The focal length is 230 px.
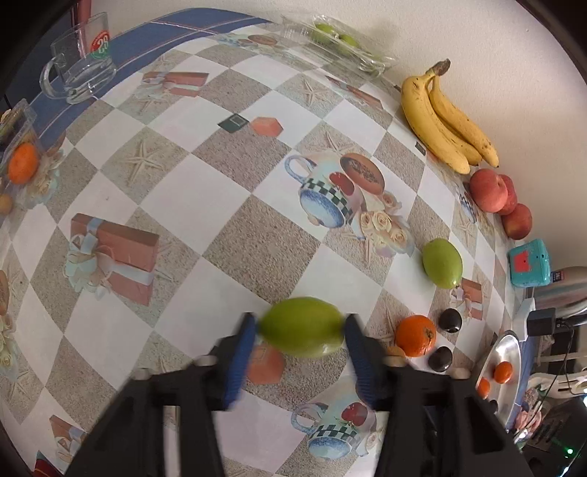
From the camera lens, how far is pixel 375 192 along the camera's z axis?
205 mm

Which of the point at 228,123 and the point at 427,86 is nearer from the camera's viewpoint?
the point at 228,123

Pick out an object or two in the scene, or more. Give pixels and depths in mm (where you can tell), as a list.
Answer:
- glass mug (79, 70)
- green fruit (301, 327): 108 mm
- clear plastic box (334, 40)

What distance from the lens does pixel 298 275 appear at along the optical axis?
16.2 cm

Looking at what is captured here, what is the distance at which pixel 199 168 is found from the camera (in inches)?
6.18

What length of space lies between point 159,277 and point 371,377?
0.138 metres

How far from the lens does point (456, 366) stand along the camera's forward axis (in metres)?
0.194

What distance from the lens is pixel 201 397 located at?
0.055 meters

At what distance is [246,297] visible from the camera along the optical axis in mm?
147

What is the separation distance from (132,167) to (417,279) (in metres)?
0.278

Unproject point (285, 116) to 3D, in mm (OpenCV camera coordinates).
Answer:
(-12, -142, 194)

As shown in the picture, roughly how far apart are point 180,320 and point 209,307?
0.023 meters

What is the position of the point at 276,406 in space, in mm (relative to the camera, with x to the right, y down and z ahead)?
(-14, 104, 134)

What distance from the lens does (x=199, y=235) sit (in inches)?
5.76

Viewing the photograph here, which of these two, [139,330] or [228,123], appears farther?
[228,123]

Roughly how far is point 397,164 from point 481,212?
0.205 metres

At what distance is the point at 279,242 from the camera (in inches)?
6.43

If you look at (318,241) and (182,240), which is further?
(318,241)
